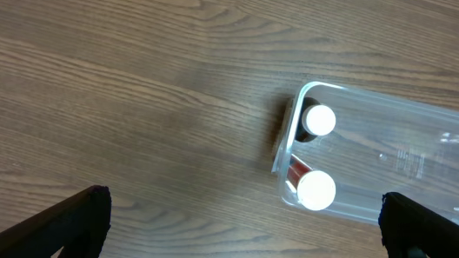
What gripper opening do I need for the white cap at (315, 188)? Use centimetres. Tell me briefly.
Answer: The width of the white cap at (315, 188) is 3.3 centimeters.
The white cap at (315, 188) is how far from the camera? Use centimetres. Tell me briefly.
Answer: The distance between the lens and the white cap at (315, 188) is 24.4 centimeters.
